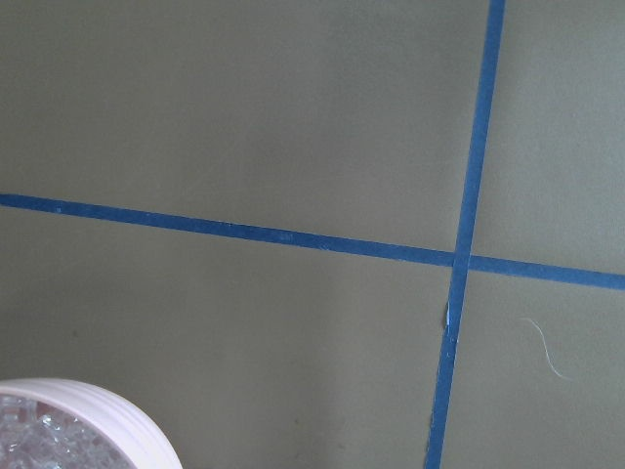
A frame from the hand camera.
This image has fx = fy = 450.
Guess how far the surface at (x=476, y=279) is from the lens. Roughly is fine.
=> 31 cm.
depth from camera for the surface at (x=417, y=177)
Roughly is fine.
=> 31 cm.
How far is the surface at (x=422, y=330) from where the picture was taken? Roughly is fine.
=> 31 cm.
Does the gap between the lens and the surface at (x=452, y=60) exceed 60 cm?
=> No.
